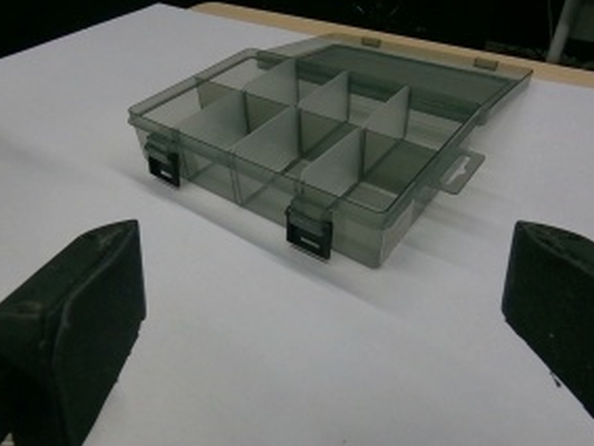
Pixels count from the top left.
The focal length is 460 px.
depth of the point at (x=379, y=93) (metres) = 0.329
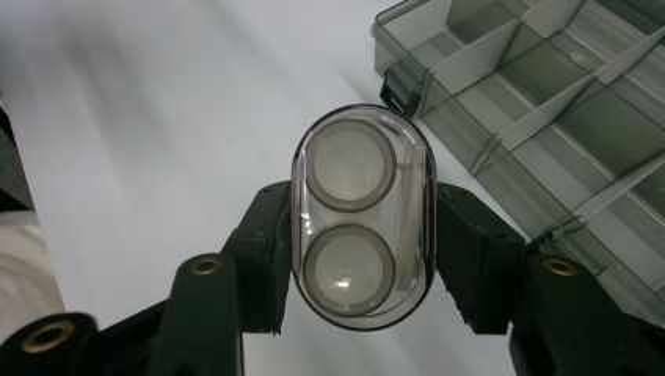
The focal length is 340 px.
depth of the point at (x=212, y=336) (metres) = 0.050
